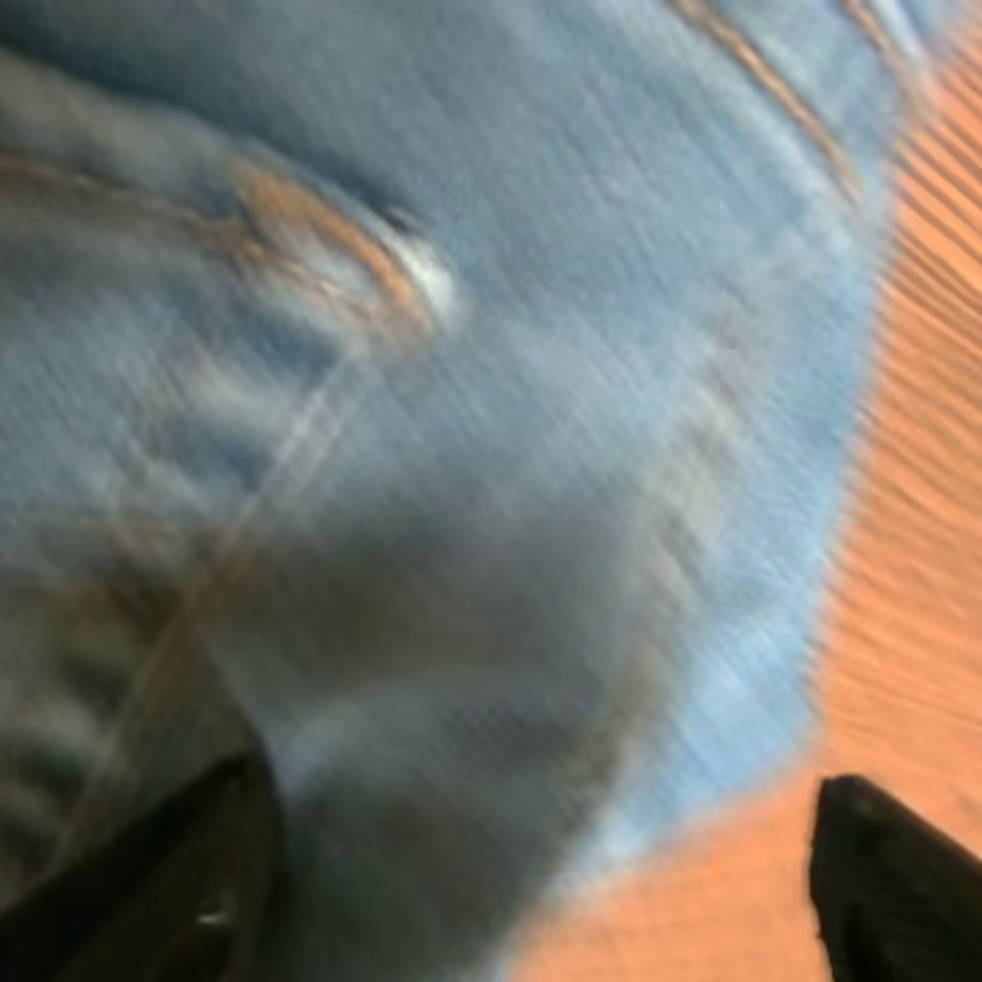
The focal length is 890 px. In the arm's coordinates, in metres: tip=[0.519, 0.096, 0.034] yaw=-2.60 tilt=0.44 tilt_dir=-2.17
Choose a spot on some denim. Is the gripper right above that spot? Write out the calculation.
Denim: at (276, 336)
Spot straight below the gripper: (442, 663)
Gap right in the image: about -0.020 m
Gap up in the image: about 0.047 m
Image right, in the arm's axes = (cos(yaw), sin(yaw)) = (cos(-2.60), sin(-2.60)) = (-0.857, -0.516)
Image up, in the arm's axes = (-sin(yaw), cos(yaw)) = (0.516, -0.857)
Move = gap right * image right + gap up * image up = -0.020 * (-0.857, -0.516) + 0.047 * (0.516, -0.857) = (0.041, -0.030) m
New position = tip + move = (0.519, 0.096) + (0.041, -0.030) = (0.560, 0.066) m
Distance to move = sqrt(0.041^2 + (-0.030)^2) = 0.051 m
Lined up (within 0.02 m)? 0.051 >= 0.02, so no
